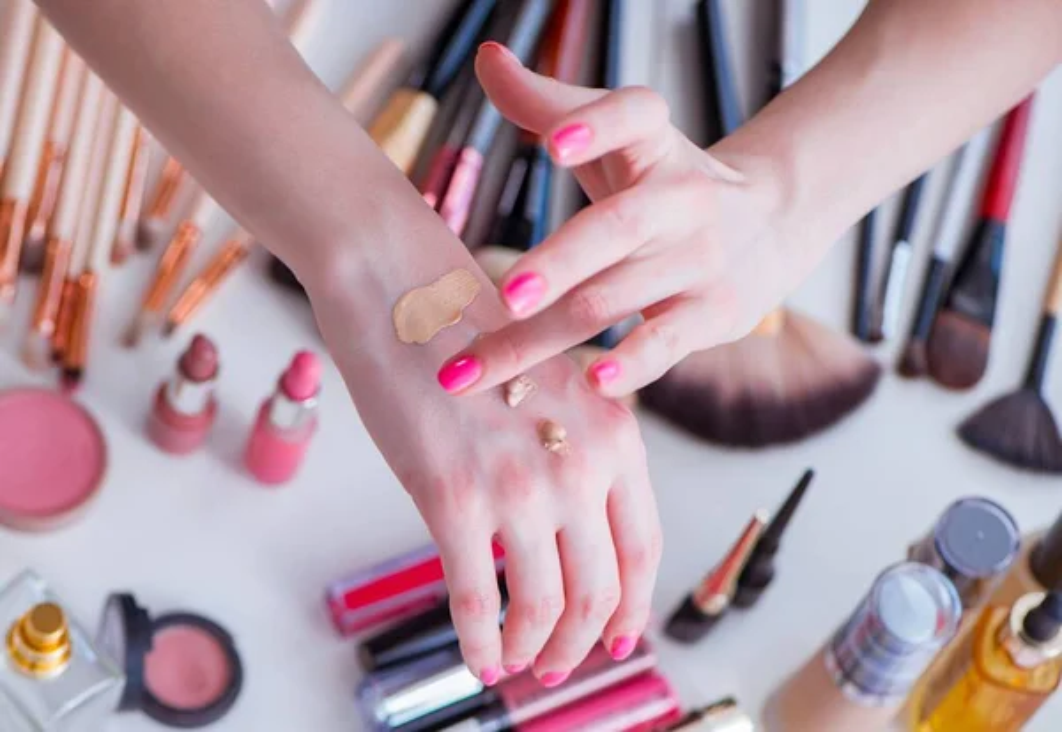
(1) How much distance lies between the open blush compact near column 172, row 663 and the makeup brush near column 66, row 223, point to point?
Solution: About 17.6 centimetres.
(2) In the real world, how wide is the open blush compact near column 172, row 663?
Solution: Roughly 4.2 centimetres.
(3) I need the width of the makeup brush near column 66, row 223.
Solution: I'd estimate 1.4 centimetres.
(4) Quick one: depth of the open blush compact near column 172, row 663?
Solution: I'd estimate 81.7 centimetres.
